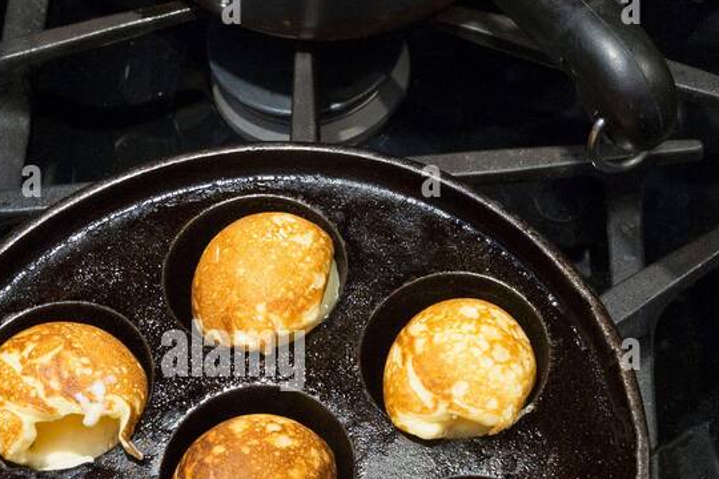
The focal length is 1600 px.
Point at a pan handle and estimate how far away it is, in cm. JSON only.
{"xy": [567, 25], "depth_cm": 46.8}
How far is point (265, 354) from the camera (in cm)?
51.3
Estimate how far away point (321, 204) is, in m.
0.531
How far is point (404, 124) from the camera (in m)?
0.597
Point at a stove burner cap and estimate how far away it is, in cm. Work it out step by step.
Position in the image: (337, 76)
Opposite edges: (211, 79), (406, 89)
Apparent span = sqrt((406 - 211)**2 + (89 - 79)**2) = 195 px
Physical span ~ 7.2 cm
Distance from the camera = focal length * physical span / apparent span = 1600 * 7.2 / 195 = 59.1 cm
